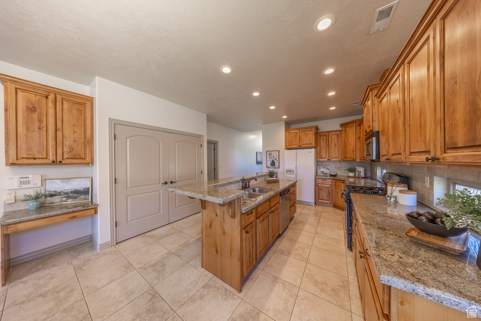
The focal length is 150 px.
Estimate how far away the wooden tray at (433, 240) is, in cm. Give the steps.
Edges: (405, 233), (466, 240)
Actual span ≈ 37.5 cm
Span in pixels = √((466 − 405)² + (240 − 233)²) = 61 px
Depth = focal length × actual span ÷ span in pixels = 150 × 37.5 ÷ 61 = 92.2 cm
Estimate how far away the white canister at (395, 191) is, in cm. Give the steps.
Edges: (387, 188), (407, 188)
Actual span ≈ 26.0 cm
Span in pixels = 407 − 387 = 20 px
Depth = focal length × actual span ÷ span in pixels = 150 × 26.0 ÷ 20 = 195.0 cm
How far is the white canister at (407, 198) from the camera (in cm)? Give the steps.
Edges: (398, 197), (416, 197)
Actual span ≈ 20.4 cm
Span in pixels = 416 − 398 = 18 px
Depth = focal length × actual span ÷ span in pixels = 150 × 20.4 ÷ 18 = 170.0 cm
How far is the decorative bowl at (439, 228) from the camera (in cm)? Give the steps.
Edges: (405, 215), (467, 230)
Actual span ≈ 39.6 cm
Span in pixels = √((467 − 405)² + (230 − 215)²) = 64 px
Depth = focal length × actual span ÷ span in pixels = 150 × 39.6 ÷ 64 = 92.8 cm
